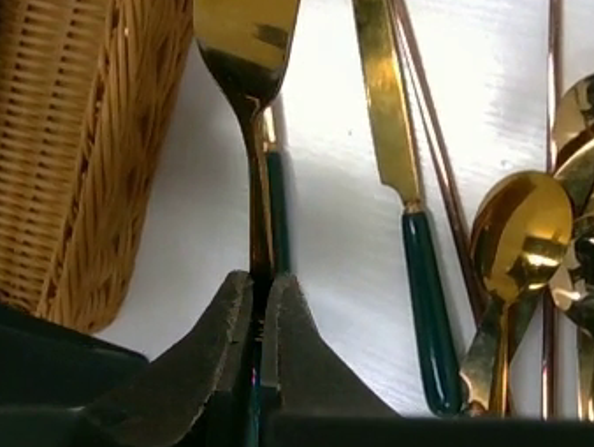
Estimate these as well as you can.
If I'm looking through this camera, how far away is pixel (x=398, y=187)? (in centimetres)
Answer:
It's about 27.5cm away.
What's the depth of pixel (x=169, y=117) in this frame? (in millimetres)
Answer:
Approximately 314mm.
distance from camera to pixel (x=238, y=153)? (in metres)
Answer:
I'd estimate 0.304m.
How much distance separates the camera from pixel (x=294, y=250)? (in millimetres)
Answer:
Roughly 298mm from the viewpoint.
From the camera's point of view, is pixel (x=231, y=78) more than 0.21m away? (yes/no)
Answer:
no
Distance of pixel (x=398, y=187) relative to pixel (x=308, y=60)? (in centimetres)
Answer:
6.5cm
